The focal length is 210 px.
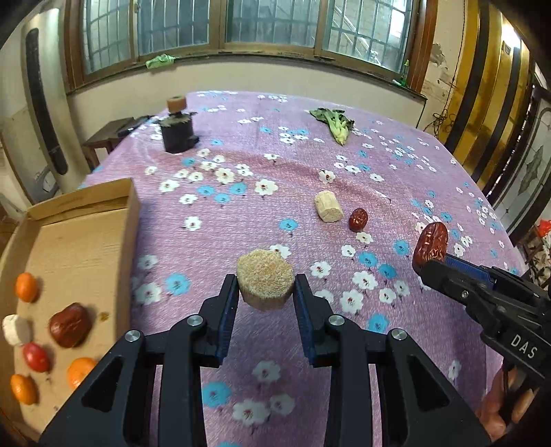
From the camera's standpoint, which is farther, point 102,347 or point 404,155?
point 404,155

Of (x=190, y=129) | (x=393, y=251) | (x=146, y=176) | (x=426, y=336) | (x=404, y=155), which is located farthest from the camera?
(x=404, y=155)

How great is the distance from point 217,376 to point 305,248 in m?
0.15

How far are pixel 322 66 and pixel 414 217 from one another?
3.842 feet

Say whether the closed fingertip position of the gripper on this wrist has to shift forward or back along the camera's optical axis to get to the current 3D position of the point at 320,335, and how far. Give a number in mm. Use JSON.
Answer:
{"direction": "back", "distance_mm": 58}

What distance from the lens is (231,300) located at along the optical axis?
97mm

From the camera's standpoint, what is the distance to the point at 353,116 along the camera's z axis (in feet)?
1.71

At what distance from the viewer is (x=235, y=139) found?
359mm

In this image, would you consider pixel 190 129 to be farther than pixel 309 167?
Yes

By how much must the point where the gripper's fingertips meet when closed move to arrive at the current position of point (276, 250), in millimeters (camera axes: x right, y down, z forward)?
(12, -11, 78)

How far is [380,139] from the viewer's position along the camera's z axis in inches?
17.12

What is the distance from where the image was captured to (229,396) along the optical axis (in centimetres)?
11.7

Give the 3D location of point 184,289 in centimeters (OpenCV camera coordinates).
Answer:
(-7.2, 5.6, 17.4)

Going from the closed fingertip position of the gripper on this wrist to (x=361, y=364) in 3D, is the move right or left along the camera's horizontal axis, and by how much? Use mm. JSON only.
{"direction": "right", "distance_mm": 32}

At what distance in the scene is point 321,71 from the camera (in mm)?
966

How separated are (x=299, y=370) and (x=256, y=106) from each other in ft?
1.83

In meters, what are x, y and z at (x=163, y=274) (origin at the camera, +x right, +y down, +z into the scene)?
(-0.096, 0.046, 0.181)

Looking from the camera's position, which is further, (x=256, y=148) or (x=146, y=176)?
(x=256, y=148)

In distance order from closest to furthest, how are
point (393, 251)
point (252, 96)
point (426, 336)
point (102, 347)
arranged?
point (102, 347) < point (426, 336) < point (393, 251) < point (252, 96)

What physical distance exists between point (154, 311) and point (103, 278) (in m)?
0.06

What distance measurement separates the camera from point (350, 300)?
0.17 meters

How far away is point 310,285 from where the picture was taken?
18.6cm

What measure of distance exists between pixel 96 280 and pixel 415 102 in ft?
5.44

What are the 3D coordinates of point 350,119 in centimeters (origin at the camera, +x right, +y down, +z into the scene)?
(23.4, -29.3, 50.0)

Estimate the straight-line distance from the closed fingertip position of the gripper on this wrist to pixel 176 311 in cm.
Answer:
8.9

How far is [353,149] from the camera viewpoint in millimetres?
367

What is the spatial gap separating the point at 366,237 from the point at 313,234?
66 mm
